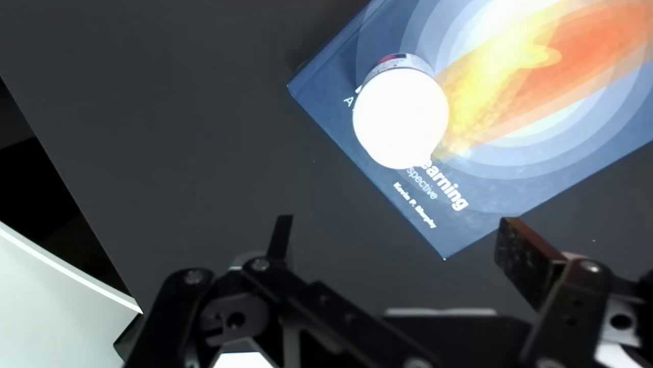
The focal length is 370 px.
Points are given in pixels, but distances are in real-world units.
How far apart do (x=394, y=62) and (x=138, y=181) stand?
1.065ft

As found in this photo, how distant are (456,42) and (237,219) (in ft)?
0.94

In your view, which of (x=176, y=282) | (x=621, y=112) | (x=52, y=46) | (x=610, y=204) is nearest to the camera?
(x=176, y=282)

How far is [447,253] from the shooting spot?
343 mm

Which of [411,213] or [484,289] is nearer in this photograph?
[411,213]

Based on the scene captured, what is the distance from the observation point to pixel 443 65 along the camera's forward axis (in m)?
0.27

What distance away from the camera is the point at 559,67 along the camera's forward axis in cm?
26.2

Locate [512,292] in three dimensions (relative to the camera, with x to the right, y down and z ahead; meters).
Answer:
(0.198, 0.115, 0.403)

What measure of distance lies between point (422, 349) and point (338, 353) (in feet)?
0.06

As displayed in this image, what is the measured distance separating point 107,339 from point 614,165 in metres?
1.12

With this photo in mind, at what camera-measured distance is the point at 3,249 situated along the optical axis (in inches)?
32.63

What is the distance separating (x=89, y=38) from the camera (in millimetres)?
356

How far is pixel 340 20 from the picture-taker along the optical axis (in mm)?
311

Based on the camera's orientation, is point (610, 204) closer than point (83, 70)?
Yes

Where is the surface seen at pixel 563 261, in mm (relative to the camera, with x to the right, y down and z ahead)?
(78, 25, 124)

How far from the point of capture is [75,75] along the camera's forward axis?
1.236 feet

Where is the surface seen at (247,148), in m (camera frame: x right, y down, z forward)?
(-0.083, -0.037, 0.380)

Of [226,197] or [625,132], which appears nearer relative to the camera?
[625,132]

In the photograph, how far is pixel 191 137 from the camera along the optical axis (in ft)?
1.26

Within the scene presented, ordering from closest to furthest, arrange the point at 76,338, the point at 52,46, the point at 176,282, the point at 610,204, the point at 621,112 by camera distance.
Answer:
the point at 176,282, the point at 621,112, the point at 610,204, the point at 52,46, the point at 76,338

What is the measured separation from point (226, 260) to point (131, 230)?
122 mm

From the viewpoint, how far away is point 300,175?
0.38 metres

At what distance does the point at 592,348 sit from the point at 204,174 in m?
0.38
